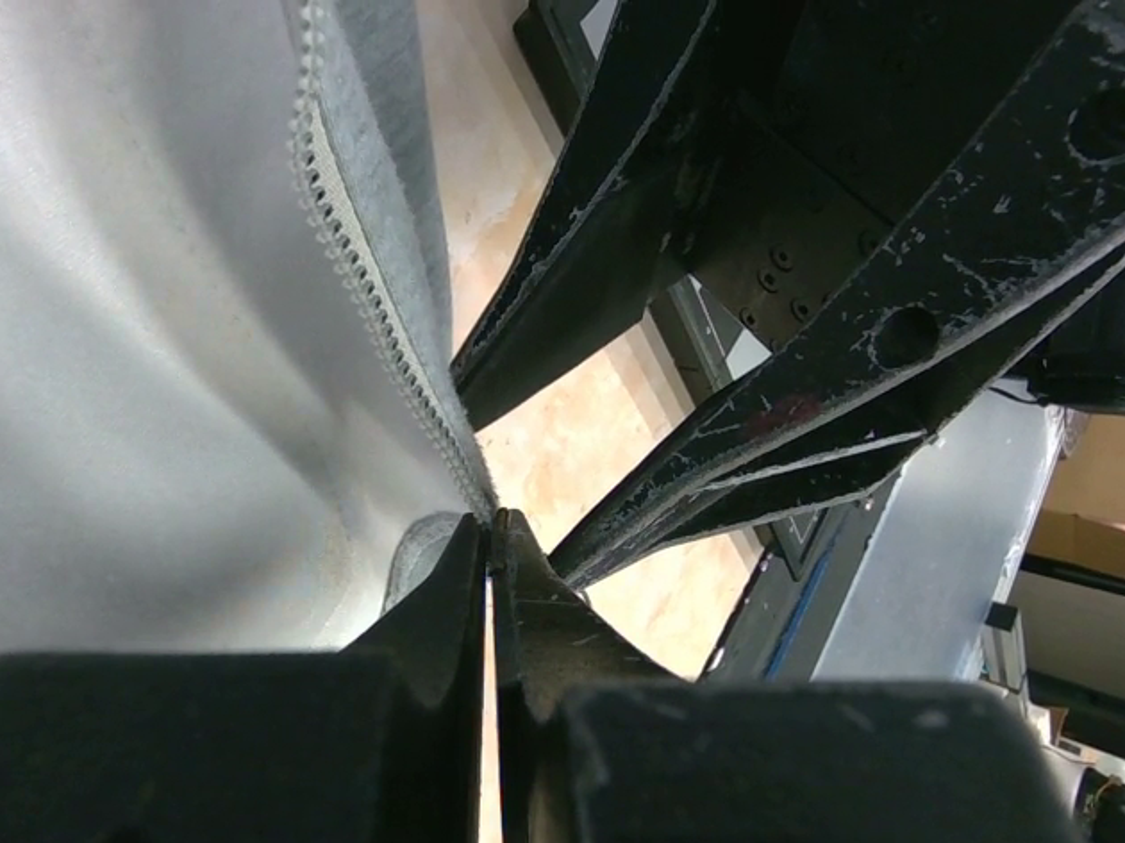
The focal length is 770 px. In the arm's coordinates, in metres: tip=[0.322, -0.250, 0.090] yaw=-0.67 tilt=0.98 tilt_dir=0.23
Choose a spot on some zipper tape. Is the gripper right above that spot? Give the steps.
Zipper tape: at (375, 286)
Going straight down, the gripper lands at: (300, 468)
Gap right in the image ≈ -0.031 m, after correcting for the viewing angle (in raw pixels, the point is right of the landing spot)
Gap up in the image ≈ 0.046 m
Image right, in the arm's axes = (cos(yaw), sin(yaw)) = (cos(-0.67), sin(-0.67)) = (0.784, -0.621)
Image up, in the arm's axes = (-sin(yaw), cos(yaw)) = (0.621, 0.784)
Move = gap right × image right + gap up × image up = -0.031 × (0.784, -0.621) + 0.046 × (0.621, 0.784) = (0.004, 0.055) m
New position = tip + move = (0.322, -0.250) + (0.004, 0.055) = (0.326, -0.195) m
Length of the move = √(0.004² + 0.055²) = 0.055 m
Lined up (within 0.02 m)? 0.055 ≥ 0.02, so no
